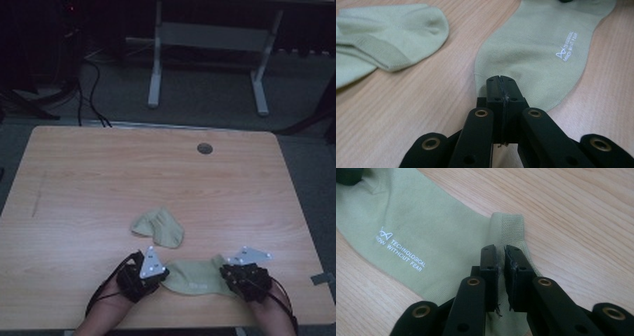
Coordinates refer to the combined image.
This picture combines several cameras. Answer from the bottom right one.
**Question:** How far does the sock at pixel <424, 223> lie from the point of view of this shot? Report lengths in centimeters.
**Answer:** It's about 10.0 centimeters away.

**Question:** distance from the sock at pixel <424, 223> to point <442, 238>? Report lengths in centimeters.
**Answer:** About 1.6 centimeters apart.

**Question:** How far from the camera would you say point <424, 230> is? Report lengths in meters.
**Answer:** 0.098 meters from the camera.

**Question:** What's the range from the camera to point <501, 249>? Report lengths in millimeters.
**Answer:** Maybe 98 millimeters.

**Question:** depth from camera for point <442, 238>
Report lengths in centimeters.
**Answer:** Around 9.7 centimeters.

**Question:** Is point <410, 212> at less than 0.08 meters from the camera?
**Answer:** No.

